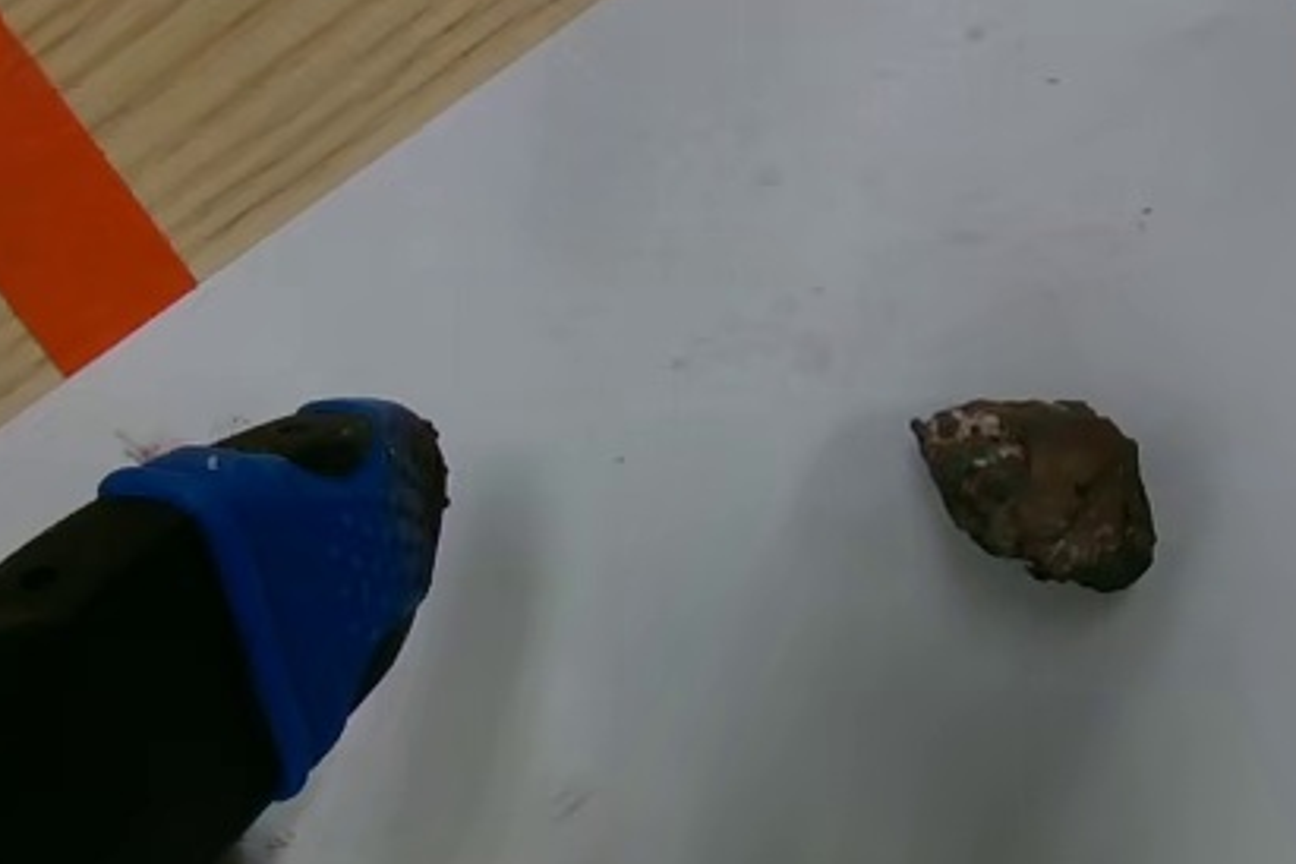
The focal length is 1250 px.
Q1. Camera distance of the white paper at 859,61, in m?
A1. 0.130

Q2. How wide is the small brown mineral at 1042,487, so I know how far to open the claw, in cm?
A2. 2.1

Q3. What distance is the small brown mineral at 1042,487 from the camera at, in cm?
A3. 12.1

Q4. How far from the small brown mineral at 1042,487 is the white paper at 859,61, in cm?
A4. 4.9

